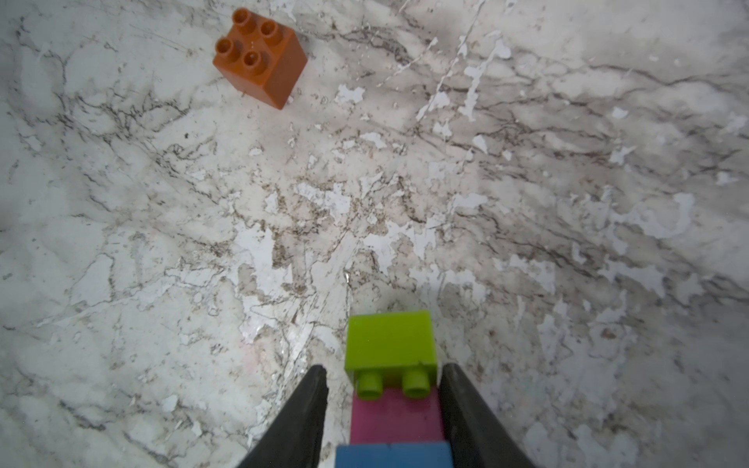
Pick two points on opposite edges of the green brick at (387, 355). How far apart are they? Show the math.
Physical size ≈ 3.0 cm
Opposite edges: (345, 358), (436, 353)
Size in the image = √((436 - 345)² + (358 - 353)²) = 91 px
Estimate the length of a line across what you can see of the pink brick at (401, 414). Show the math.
Physical size ≈ 2.9 cm
Opposite edges: (351, 417), (440, 413)
Size in the image = √((440 - 351)² + (417 - 413)²) = 89 px
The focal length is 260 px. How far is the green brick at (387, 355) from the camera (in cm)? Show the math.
Depth = focal length · physical size / size in the image = 260 · 3.0 / 91 = 8.6 cm
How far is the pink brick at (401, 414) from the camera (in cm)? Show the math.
Depth = focal length · physical size / size in the image = 260 · 2.9 / 89 = 8.5 cm
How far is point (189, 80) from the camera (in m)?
0.154
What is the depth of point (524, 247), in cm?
12.3
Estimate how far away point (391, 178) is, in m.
0.134
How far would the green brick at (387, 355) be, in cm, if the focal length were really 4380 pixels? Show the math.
Depth = focal length · physical size / size in the image = 4380 · 3.0 / 91 = 144.4 cm
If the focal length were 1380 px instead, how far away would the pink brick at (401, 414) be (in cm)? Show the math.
Depth = focal length · physical size / size in the image = 1380 · 2.9 / 89 = 45.0 cm
